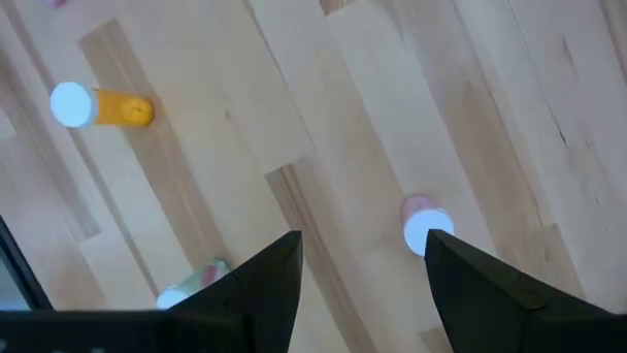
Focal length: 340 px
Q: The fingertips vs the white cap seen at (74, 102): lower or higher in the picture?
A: The fingertips are lower in the picture.
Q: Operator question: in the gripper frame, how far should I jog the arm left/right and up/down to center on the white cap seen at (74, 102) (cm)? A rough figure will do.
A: It's 16 centimeters to the left and 3 centimeters up in the gripper's frame.
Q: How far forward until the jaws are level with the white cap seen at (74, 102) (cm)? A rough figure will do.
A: That'd be 10 centimeters.
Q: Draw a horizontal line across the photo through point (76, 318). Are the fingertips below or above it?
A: In the photo, the fingertips are above point (76, 318).
